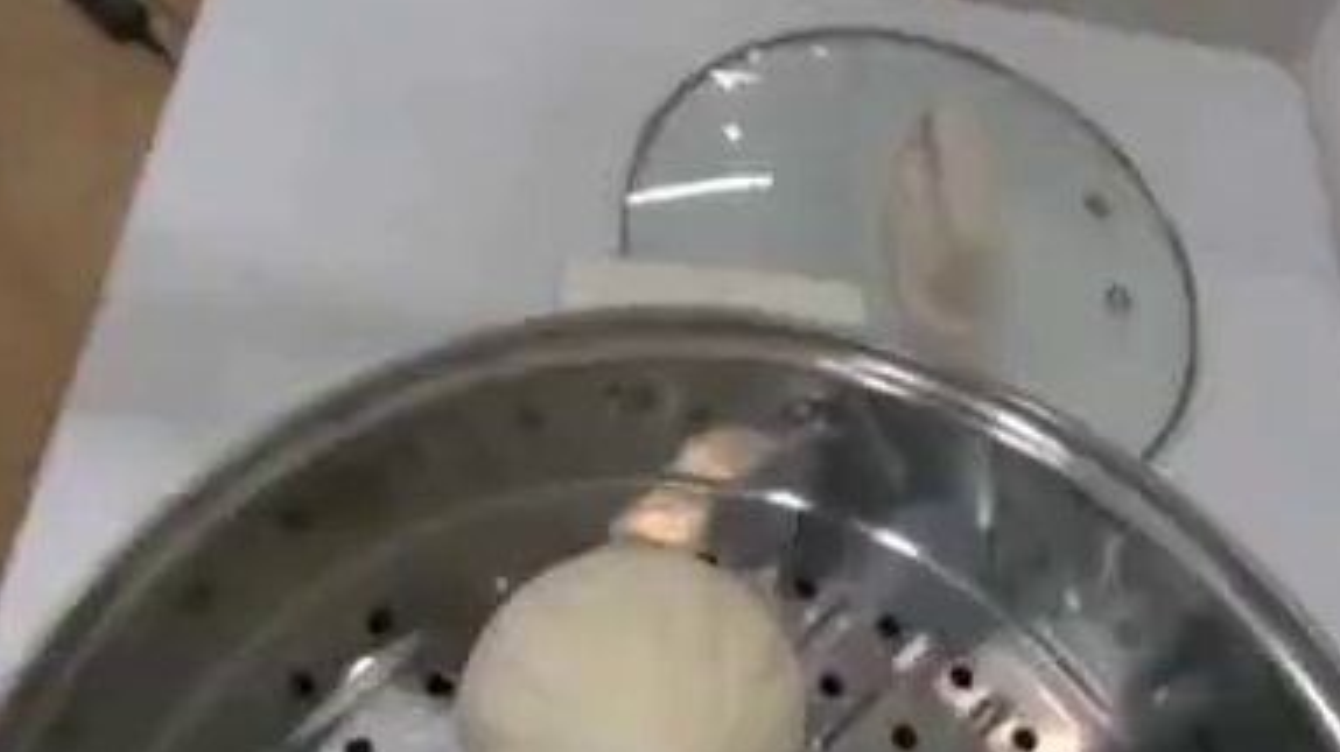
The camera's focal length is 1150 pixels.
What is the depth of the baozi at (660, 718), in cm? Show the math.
Physical span ≈ 5.9 cm
Endpoints: (460, 737), (801, 706)
Span in the image = √((801 − 460)² + (737 − 706)²) = 342 px
Depth = focal length × physical span ÷ span in the image = 1150 × 5.9 ÷ 342 = 19.8 cm
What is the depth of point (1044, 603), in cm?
28.6
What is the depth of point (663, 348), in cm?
25.4
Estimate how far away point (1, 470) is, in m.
1.20
